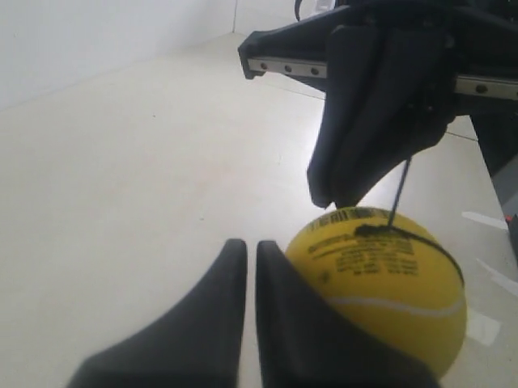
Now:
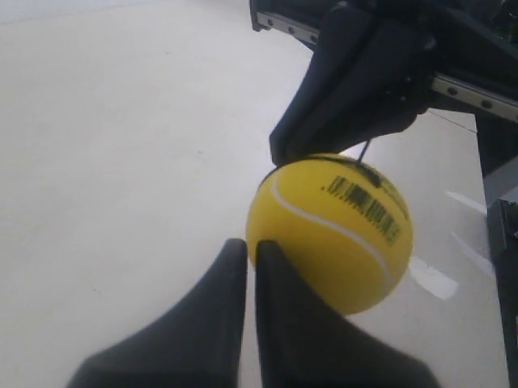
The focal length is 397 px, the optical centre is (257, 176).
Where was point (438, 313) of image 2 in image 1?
[484, 361]
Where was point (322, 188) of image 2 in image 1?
hidden
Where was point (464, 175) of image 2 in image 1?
[475, 190]
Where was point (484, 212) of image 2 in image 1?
[505, 229]
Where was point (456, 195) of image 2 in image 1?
[472, 214]
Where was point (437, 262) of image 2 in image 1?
[471, 299]
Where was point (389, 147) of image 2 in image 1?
[393, 174]
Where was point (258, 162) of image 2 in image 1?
[262, 220]
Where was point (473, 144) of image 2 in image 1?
[476, 152]
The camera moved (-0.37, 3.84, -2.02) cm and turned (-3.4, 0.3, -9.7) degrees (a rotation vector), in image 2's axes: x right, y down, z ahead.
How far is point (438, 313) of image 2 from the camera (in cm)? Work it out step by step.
Match in image 1: (484, 361)
Lens distortion: small
Corrected for the turn = (484, 361) rotated by (3.4, -0.3, 9.7) degrees = (444, 367)
Disparity in y = 367 - 313 = 54 px
Pixels from centre = 367 - 176 = 191 px
Depth = (focal length · move down - pixels from centre · move ahead) / disparity = (397 · 3.84 - 191 · (-2.02)) / 54 = (1524.48 - (-385.82)) / 54 = 1910.3 / 54 = 35.4 cm
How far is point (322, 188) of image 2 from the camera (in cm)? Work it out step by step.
Match in image 1: hidden, so can't triangulate
Depth by eye ≈ 13.1 cm
